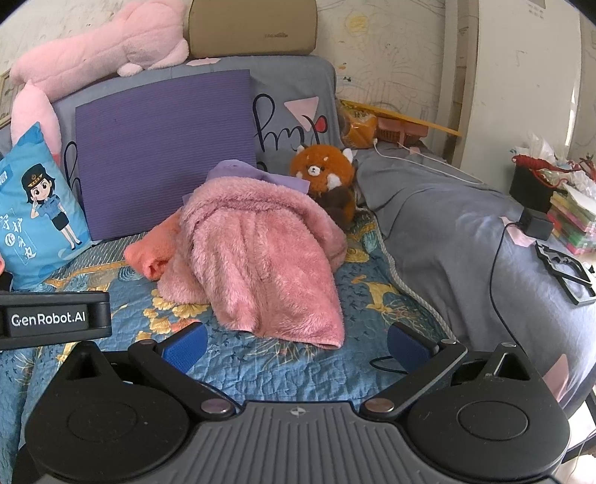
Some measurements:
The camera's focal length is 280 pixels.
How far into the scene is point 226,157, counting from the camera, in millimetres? Around 676 mm.
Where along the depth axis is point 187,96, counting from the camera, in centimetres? Around 59.8 cm.
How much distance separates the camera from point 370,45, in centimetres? Around 79.5 cm.
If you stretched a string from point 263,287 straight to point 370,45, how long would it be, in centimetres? Around 92.7 cm.
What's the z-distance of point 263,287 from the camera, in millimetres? Around 405 mm.
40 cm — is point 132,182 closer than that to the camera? Nope.
